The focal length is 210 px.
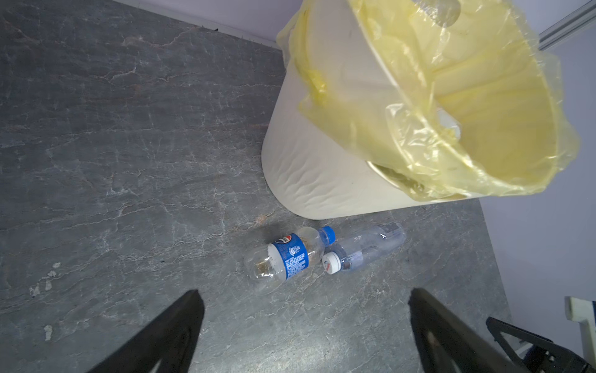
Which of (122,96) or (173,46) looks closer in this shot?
(122,96)

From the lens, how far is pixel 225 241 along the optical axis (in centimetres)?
33.7

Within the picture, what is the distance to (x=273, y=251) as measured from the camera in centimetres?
30.8

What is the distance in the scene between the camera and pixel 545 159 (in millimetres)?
181

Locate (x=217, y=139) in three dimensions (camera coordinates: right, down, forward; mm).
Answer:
(-150, -75, 373)

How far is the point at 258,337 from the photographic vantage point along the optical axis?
0.321m

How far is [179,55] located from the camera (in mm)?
384

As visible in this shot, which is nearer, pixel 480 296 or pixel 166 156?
pixel 166 156

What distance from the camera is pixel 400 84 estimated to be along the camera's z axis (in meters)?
0.116

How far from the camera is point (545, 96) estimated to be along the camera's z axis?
218 millimetres

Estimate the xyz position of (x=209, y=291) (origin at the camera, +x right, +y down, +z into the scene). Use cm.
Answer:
(-13.8, 14.9, 31.1)

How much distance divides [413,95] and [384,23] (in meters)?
0.039

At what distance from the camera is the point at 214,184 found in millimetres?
352

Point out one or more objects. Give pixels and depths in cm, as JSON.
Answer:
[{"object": "white cap", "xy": [331, 263], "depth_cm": 35.3}]

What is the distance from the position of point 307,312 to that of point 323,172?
0.844ft

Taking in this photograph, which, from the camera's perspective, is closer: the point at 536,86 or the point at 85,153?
the point at 536,86

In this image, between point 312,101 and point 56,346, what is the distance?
1.246 ft

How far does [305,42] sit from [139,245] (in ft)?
1.051
